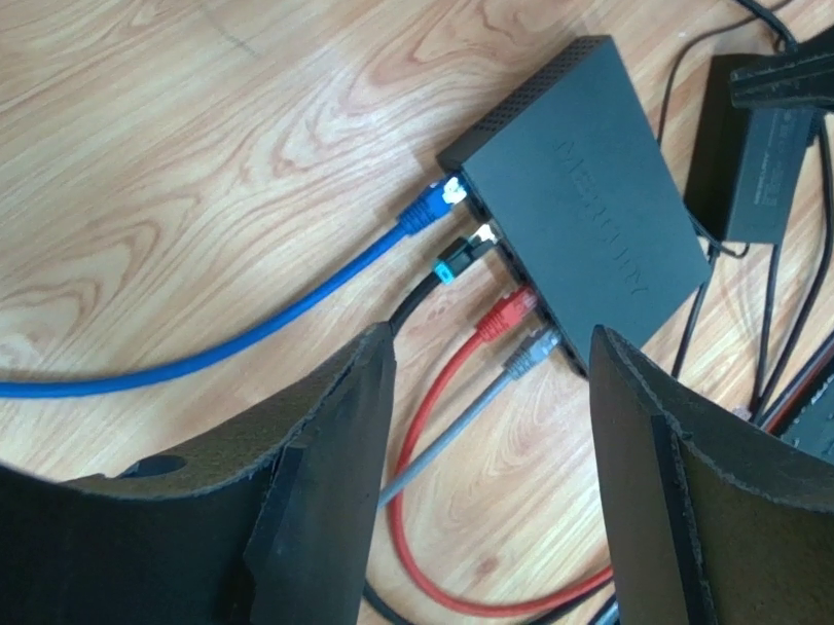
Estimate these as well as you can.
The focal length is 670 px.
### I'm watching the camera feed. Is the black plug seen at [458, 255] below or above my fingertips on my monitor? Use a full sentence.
The black plug seen at [458, 255] appears above the fingertips in the picture.

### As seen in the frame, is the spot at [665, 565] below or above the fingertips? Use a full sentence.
In the frame, the spot at [665, 565] is below the fingertips.

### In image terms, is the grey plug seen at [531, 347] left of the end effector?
No.

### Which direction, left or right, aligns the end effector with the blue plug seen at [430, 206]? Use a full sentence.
To bring the tool in line with the blue plug seen at [430, 206], nudge it left.

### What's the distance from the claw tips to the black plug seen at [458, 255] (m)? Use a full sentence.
The straight-line distance between the gripper tips and the black plug seen at [458, 255] is 0.160 m.

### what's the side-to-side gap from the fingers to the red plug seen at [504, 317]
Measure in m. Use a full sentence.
Compared with the fingertips, the red plug seen at [504, 317] sits off to the side by 0.005 m to the right.

